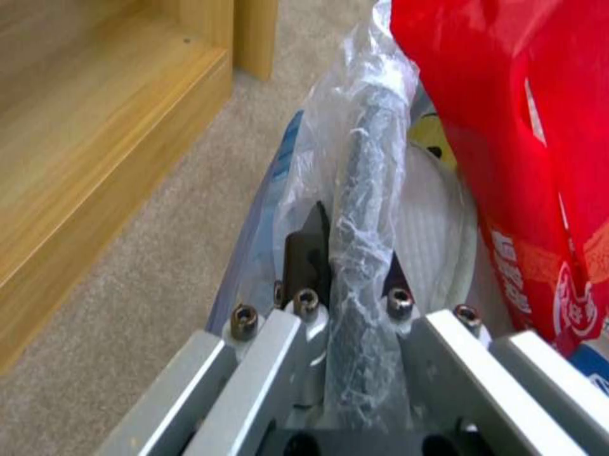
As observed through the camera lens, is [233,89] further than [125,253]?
Yes

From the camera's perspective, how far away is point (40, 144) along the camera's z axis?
418mm

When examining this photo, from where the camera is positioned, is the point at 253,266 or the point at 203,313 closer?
the point at 253,266

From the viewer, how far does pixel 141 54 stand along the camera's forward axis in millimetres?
557

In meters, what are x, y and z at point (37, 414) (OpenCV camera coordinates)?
(-0.311, 0.164, 0.360)

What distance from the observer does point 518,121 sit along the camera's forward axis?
101mm

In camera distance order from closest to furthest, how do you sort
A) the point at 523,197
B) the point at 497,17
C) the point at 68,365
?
the point at 497,17
the point at 523,197
the point at 68,365

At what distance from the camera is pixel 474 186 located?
0.413ft

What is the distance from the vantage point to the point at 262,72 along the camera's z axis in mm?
730

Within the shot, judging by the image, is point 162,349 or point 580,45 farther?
point 162,349

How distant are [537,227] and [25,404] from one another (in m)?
0.508

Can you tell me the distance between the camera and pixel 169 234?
506 millimetres

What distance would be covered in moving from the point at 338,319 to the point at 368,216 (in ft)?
0.082

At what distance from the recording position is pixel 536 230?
12.0 cm

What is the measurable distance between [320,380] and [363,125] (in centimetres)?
6.0

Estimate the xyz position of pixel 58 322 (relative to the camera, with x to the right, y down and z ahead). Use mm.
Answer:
(-325, 94, 409)

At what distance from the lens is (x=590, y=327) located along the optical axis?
0.130 meters

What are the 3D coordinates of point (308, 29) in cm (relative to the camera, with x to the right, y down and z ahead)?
(1.7, -43.5, 89.9)

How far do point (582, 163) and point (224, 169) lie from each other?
1.809 ft

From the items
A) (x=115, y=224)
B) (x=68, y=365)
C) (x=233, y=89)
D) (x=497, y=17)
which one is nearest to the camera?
(x=497, y=17)

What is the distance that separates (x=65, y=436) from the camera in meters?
0.357

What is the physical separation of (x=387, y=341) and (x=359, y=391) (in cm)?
1.3

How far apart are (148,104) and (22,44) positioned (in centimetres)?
20.7
